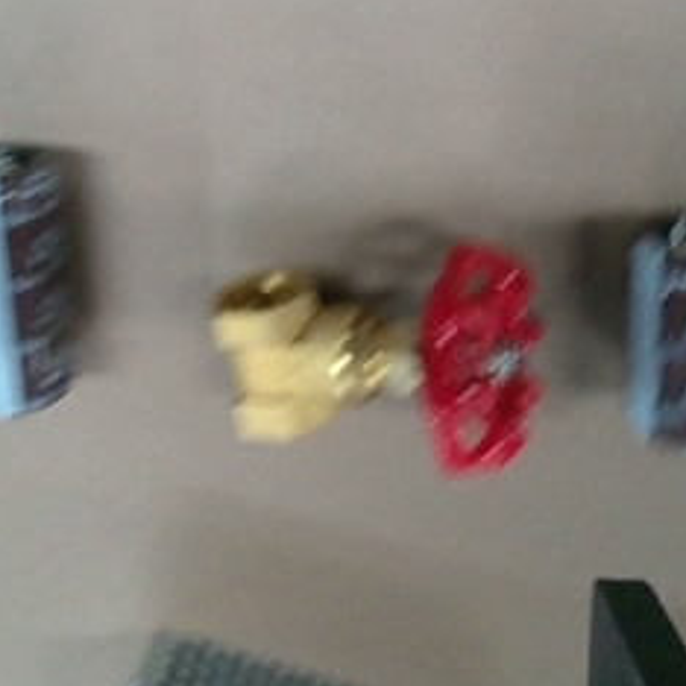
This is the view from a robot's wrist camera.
1. To bring the red handwheel horizontally closer to the dark capacitor, is moving it leftward in the image the wrong way?
no
2. If the gripper were lined up over the red handwheel but meant to reach the dark capacitor, which way should it shift in the image, left or right?
left
